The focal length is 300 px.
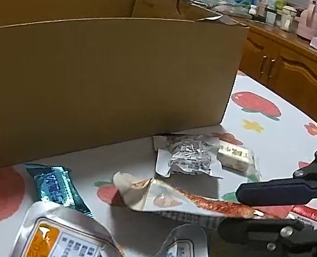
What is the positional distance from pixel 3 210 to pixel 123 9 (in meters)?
0.37

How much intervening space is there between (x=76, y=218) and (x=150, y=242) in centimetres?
10.2

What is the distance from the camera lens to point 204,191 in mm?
253

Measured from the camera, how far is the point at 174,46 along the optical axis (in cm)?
25.7

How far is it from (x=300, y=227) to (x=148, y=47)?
0.17 metres

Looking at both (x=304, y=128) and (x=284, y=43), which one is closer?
(x=304, y=128)

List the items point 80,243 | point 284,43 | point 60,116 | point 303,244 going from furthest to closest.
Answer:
point 284,43
point 60,116
point 303,244
point 80,243

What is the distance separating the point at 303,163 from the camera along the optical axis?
1.077 ft

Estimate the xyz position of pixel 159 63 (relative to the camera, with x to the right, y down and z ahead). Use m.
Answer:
(0.002, -0.057, 0.260)

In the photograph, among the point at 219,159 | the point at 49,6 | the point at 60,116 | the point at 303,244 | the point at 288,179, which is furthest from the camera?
the point at 49,6

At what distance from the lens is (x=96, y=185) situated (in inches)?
9.27

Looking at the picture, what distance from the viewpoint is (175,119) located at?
314 mm

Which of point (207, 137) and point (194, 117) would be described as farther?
point (194, 117)

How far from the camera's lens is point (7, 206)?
0.20m

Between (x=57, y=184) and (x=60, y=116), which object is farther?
(x=60, y=116)

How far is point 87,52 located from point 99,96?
4.3cm

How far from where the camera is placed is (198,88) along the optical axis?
304mm

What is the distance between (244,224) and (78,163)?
0.15 m

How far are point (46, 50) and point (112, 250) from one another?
5.97 inches

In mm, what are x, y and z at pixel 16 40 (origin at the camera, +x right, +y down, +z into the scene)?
(-92, -63, 181)

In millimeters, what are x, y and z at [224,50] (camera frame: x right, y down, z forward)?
(67, -79, 291)

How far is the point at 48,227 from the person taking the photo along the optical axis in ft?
0.35

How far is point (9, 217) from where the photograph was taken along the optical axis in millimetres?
190
